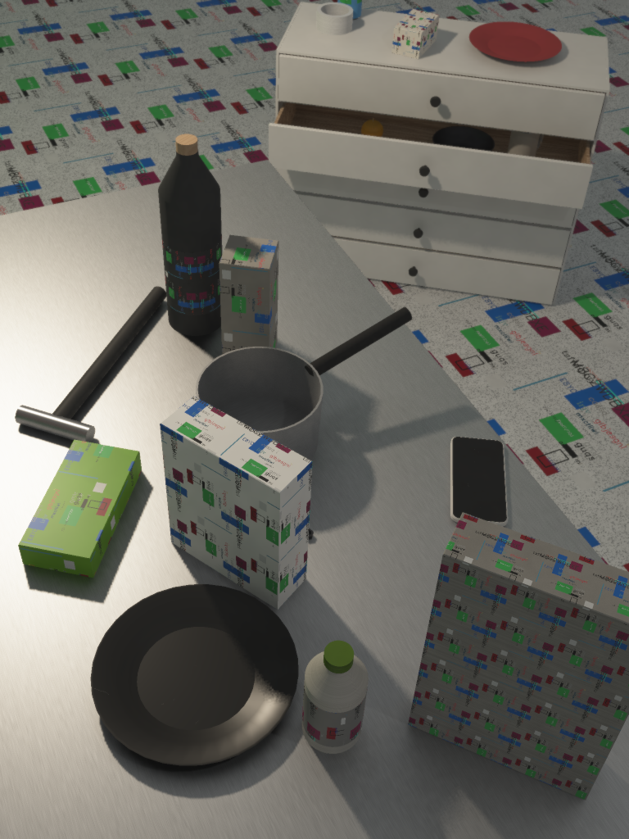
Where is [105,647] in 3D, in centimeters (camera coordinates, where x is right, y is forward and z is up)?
(-23.6, 113.6, -25.7)

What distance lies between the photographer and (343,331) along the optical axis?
5.195 ft

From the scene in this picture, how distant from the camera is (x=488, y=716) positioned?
3.366 ft

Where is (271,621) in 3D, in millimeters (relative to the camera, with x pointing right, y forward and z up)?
(-50, 1171, -235)

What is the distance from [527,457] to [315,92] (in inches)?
43.14

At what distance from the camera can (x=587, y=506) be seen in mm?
2409

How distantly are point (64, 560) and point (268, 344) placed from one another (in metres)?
0.446

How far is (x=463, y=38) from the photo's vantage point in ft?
8.819

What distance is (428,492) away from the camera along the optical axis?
134.9cm

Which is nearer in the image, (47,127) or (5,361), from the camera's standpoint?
(5,361)

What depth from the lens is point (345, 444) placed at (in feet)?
4.613

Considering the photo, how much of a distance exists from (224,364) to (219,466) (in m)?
0.326

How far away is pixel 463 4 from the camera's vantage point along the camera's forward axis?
14.870 ft

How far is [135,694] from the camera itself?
1.111m

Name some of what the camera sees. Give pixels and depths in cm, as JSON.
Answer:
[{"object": "box", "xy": [237, 500], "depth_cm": 111.7}]

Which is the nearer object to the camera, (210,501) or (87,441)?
(210,501)

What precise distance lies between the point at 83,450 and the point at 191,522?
0.212 meters
